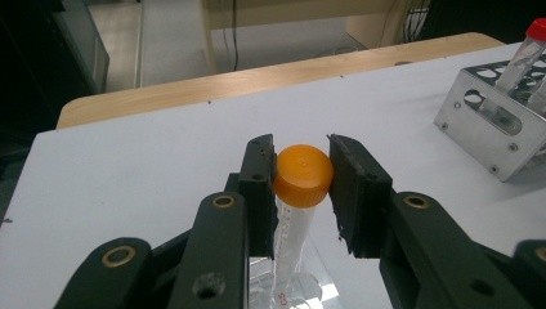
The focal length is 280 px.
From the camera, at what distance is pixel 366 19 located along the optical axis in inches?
74.68

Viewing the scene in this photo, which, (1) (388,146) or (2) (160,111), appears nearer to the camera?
(1) (388,146)

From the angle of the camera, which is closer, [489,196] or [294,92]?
[489,196]

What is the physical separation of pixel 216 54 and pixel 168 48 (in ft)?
1.903

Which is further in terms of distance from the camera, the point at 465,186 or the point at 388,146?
the point at 388,146

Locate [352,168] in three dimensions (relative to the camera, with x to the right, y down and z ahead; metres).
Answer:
(0.023, 0.004, 0.082)

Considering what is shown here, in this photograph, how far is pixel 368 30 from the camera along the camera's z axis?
189.6 centimetres

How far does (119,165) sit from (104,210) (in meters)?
0.056

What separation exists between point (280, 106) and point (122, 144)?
19.2 cm

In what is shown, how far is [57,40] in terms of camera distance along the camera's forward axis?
110.0cm

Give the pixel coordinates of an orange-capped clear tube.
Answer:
[300, 177]

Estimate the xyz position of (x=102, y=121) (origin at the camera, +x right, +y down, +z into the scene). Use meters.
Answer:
(-0.208, -0.040, 0.339)

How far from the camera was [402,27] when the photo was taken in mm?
1664

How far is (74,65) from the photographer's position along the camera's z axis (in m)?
1.187

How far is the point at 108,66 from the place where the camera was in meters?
1.684

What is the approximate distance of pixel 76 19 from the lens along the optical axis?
130.0cm

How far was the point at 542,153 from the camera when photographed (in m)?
0.255

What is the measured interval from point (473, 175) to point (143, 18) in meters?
2.847
